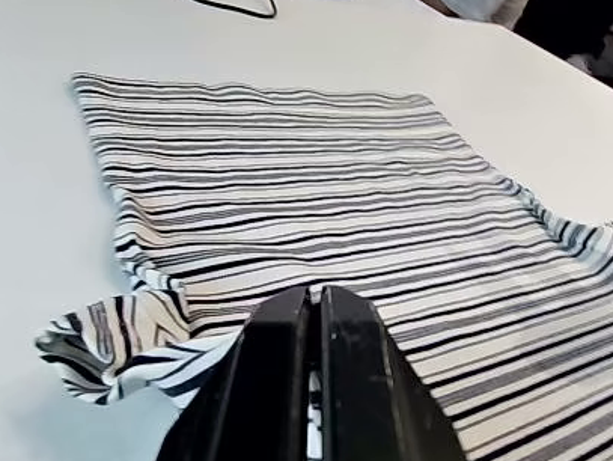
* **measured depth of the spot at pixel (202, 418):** 0.061m
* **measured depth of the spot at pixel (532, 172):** 0.430m
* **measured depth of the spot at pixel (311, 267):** 0.252m
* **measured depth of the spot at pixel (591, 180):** 0.456m
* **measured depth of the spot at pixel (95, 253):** 0.227m
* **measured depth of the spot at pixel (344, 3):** 0.683m
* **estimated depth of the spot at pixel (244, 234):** 0.261m
